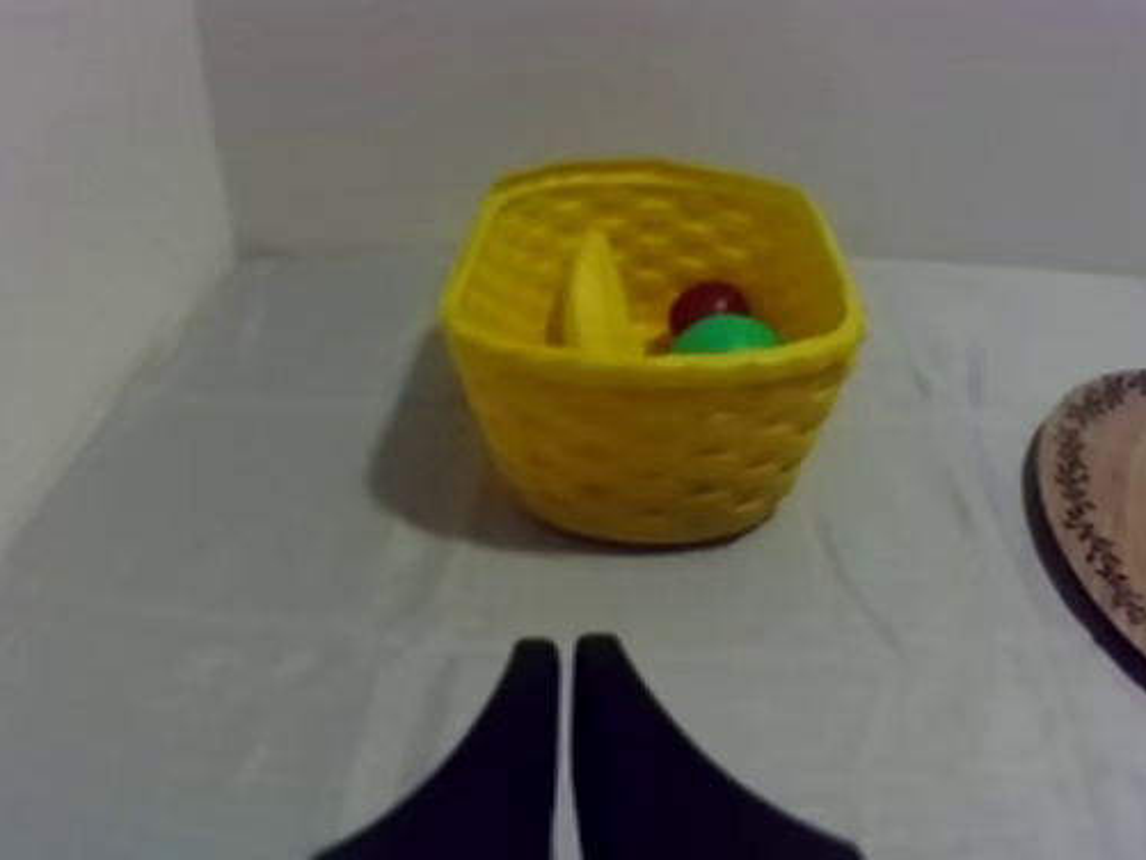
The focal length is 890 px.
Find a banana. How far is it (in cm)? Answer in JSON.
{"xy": [593, 293], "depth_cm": 51.5}
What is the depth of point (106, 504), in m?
0.455
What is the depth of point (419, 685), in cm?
34.7
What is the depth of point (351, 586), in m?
0.395
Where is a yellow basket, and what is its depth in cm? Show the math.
Pixel: (657, 435)
Opposite edges: (439, 317), (843, 385)
Apparent span = √((843 − 439)² + (385 − 317)²) = 410 px
True span ≈ 16.9 cm
Depth = focal length × true span ÷ apparent span = 890 × 16.9 ÷ 410 = 36.7 cm
